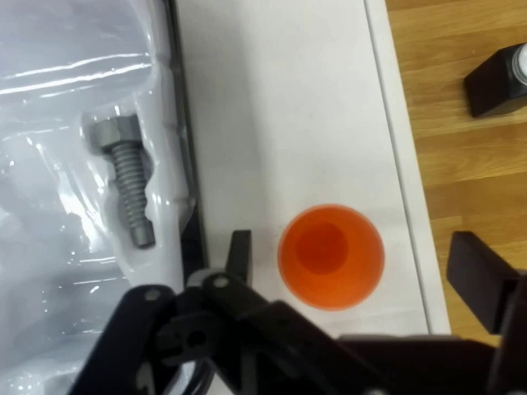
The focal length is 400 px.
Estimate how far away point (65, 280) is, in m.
0.196
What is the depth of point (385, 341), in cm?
9.7
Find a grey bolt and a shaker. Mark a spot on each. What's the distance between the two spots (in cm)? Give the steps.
Grey bolt: at (128, 172), depth ≈ 16.4 cm
Shaker: at (514, 77), depth ≈ 26.3 cm
Offset across the image ≈ 22.6 cm
Depth offset = 26.3 - 16.4 = 9.9 cm
Distance = √(offset across the image² + depth offset²) = √(22.6² + 9.9²) = 24.7 cm
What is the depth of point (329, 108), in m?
0.218
